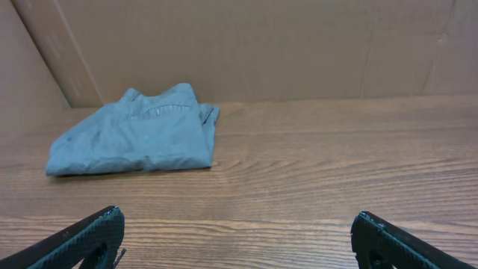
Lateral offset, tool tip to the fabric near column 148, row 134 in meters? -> Lining my fingers up with the fabric near column 148, row 134 takes a sideways move of 0.165 m to the left.
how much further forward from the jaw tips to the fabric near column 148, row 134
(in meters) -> Projected onto the approach axis, the distance from the fingertips to the fabric near column 148, row 134 comes to 0.322 m.
